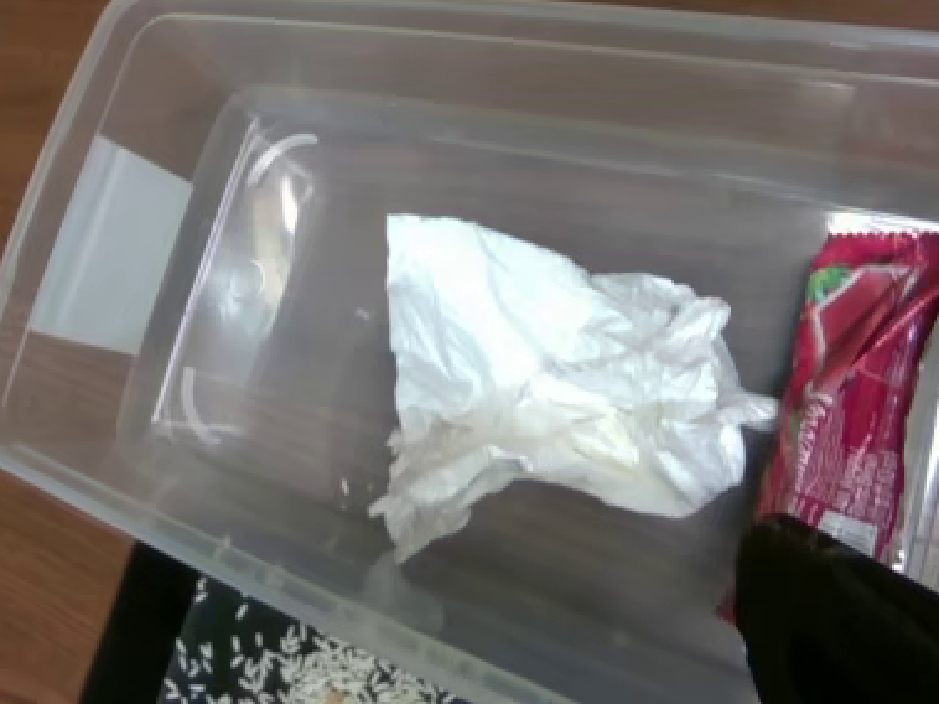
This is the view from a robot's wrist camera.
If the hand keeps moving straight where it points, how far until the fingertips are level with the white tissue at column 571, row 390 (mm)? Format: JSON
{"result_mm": 153}
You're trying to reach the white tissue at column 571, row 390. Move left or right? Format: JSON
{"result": "right"}
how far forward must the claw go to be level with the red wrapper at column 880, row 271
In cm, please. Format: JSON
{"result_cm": 15.7}
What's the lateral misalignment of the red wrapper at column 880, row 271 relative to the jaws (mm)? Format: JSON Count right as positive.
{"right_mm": 168}
